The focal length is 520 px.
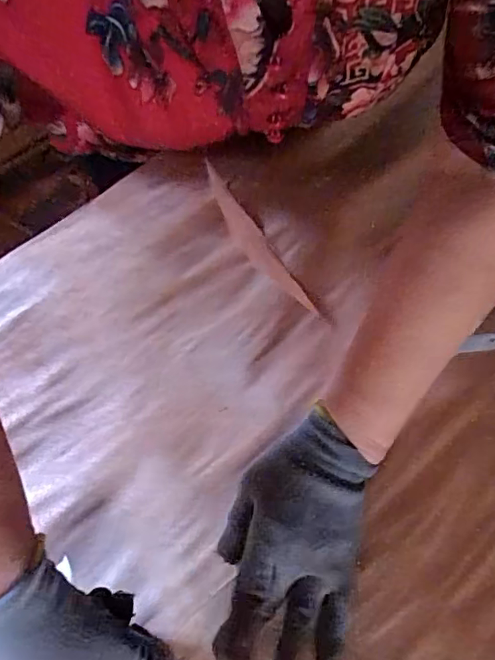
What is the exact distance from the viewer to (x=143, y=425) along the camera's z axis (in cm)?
41.3

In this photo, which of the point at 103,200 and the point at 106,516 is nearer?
the point at 106,516

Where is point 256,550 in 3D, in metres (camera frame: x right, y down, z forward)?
(0.006, 0.140, 0.329)

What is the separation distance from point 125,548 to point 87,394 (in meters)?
0.12

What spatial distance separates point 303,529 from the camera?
1.096 feet

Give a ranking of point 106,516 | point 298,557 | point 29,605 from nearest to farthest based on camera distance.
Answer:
point 29,605
point 298,557
point 106,516

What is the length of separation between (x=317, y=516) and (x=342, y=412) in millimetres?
69

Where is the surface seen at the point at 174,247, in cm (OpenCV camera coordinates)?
(-6.4, -7.2, 45.4)

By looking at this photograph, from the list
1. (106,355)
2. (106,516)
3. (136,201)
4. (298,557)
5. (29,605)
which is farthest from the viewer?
(136,201)

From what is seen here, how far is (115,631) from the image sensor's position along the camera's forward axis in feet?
0.98

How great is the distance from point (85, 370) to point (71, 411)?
35 millimetres

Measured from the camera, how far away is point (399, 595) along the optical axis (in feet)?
1.15

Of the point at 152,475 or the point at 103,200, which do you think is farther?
the point at 103,200

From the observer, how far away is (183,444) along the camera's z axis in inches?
16.00

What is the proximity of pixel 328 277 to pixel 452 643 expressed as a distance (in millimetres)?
277

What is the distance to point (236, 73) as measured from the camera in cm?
28.6

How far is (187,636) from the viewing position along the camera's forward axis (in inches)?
13.84

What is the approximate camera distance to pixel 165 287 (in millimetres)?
445

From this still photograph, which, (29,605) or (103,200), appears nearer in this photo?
(29,605)

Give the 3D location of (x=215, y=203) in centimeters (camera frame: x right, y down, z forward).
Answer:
(-2.9, -11.3, 46.4)

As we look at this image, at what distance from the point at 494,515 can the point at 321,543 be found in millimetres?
132

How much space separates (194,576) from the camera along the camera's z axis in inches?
14.52

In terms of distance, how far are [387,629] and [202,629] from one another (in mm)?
124
